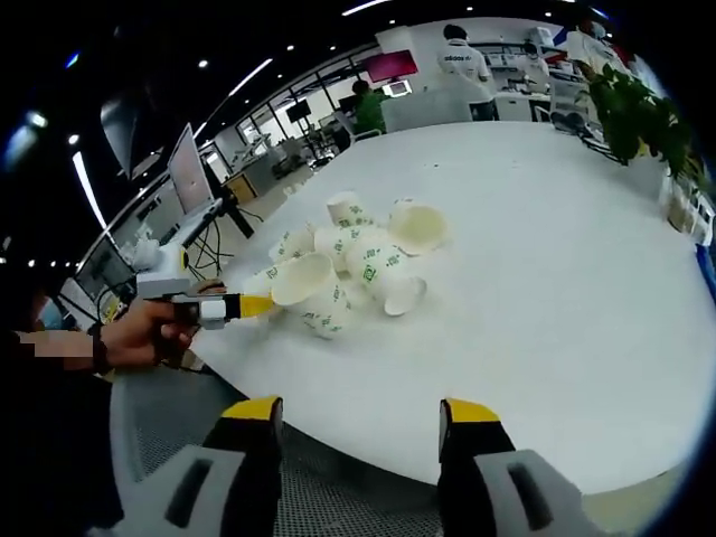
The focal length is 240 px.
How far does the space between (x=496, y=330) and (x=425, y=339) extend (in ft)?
0.24

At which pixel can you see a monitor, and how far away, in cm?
(190, 167), 44.7 cm

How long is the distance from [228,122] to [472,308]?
21.614 ft

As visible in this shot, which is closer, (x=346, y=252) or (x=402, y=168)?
(x=346, y=252)

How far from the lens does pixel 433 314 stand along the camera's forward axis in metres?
0.24

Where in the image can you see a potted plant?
[638,112]

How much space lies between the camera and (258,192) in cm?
413.4

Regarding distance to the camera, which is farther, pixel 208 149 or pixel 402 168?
pixel 208 149

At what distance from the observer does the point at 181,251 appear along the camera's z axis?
0.23m

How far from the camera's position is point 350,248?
281 mm

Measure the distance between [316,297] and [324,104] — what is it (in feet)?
16.99

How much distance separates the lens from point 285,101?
381.9cm

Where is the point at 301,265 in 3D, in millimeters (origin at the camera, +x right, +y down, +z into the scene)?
(-64, -22, 254)

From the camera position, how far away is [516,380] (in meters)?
0.16

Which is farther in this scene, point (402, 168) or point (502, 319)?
point (402, 168)

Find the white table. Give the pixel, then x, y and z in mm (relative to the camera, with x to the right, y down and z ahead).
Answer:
(537, 246), at (238, -52, 244)

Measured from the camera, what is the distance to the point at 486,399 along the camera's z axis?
16.3 centimetres

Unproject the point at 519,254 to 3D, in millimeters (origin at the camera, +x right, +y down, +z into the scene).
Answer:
(206, -40, 249)

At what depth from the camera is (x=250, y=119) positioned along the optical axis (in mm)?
4191

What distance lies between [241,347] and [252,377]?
0.07 m
